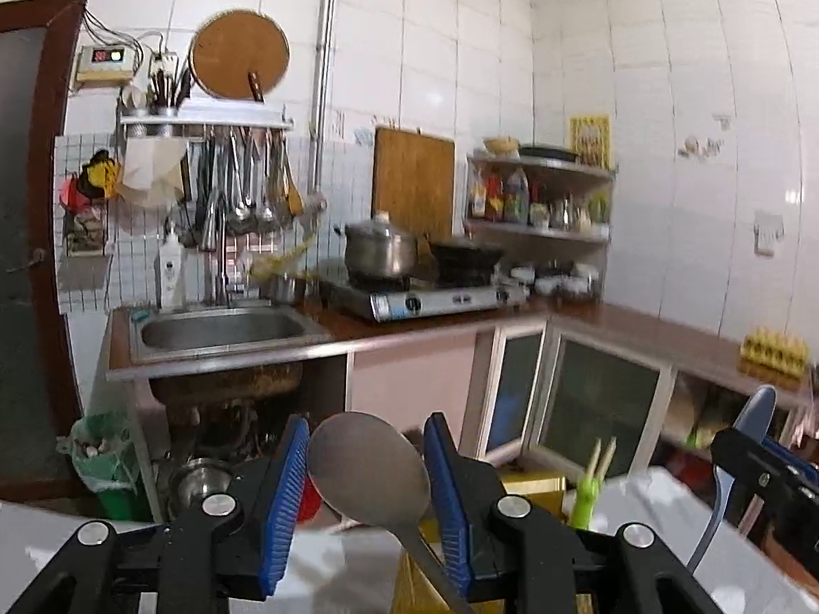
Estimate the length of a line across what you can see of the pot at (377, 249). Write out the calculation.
Real span ≈ 23.9 cm
Edges: (345, 258), (416, 237)
Span in pixels = √((416 − 345)² + (258 − 237)²) = 74 px
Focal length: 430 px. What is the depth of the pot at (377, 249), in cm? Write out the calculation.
Distance = focal length × real span / span in pixels = 430 × 23.9 / 74 = 138.9 cm
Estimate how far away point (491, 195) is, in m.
1.923
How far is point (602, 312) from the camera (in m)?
1.642
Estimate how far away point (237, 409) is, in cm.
130.2
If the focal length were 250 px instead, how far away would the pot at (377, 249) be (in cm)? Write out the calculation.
Distance = focal length × real span / span in pixels = 250 × 23.9 / 74 = 80.7 cm
